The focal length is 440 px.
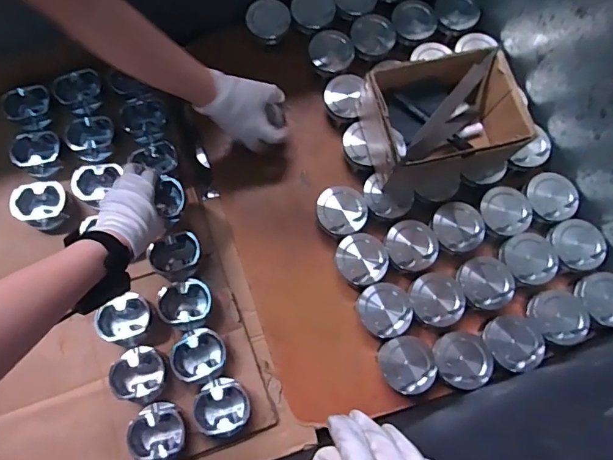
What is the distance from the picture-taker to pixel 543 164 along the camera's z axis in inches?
28.03

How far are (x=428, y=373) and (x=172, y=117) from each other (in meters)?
0.560

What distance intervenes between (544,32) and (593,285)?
365 millimetres

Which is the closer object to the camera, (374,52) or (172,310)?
(172,310)

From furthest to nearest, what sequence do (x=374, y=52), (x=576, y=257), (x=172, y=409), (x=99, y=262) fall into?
(x=374, y=52) → (x=576, y=257) → (x=172, y=409) → (x=99, y=262)

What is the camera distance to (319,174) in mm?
725

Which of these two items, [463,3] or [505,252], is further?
[463,3]

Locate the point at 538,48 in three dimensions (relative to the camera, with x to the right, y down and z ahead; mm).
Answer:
(335, -264, 671)

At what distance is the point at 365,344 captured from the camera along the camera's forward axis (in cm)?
64.6

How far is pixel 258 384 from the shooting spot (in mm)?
627

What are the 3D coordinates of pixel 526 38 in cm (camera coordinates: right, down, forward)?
(32.6, -28.6, 68.7)

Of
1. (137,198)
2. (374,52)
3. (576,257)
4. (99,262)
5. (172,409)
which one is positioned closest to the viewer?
(99,262)

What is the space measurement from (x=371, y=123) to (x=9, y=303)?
0.521 meters

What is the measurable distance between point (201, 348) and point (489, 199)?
48.0 centimetres

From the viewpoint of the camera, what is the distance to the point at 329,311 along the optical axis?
664mm

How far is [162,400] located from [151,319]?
11.4 cm

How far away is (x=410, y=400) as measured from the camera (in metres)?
0.638

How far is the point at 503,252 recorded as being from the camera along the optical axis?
673mm

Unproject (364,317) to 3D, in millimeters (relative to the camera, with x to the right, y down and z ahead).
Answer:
(80, 123, 628)

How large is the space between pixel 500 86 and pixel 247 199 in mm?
403

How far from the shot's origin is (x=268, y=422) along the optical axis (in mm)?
614

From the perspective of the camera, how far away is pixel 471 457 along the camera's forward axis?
1.327 ft

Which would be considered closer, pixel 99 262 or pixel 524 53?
pixel 99 262
